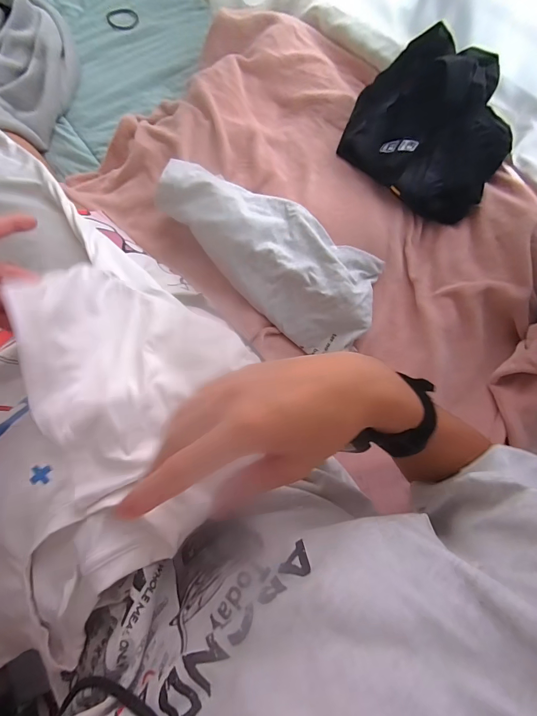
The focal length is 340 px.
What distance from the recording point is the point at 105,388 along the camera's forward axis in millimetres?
290

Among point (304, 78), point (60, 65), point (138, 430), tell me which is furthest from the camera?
point (60, 65)

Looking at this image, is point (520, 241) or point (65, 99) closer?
point (520, 241)

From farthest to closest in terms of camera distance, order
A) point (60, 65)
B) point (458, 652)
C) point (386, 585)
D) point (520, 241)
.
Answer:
1. point (60, 65)
2. point (520, 241)
3. point (386, 585)
4. point (458, 652)

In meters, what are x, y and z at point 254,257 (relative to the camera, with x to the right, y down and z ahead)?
(-0.019, -0.136, 0.460)

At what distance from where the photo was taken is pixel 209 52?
1.975ft

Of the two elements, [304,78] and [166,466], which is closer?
[166,466]

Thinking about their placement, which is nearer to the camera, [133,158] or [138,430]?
[138,430]

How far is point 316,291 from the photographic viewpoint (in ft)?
1.555

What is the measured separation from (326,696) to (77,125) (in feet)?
2.792

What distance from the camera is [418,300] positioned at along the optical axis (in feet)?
1.712

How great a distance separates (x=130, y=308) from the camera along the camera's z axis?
0.339 metres

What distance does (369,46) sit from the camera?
1.986 ft

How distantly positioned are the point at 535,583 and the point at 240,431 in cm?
16.4

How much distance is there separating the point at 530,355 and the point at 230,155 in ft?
1.699

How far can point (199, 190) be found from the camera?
1.435ft

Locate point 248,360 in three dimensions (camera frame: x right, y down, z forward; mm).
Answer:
(-20, 3, 325)

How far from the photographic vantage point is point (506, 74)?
1.819 feet

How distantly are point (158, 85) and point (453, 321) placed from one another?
27.80 inches

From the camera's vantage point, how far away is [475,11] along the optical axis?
0.541 metres

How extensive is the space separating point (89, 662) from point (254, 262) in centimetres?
43.9

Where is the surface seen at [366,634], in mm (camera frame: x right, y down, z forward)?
(47, 133, 164)

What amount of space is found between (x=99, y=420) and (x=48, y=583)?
0.454 feet
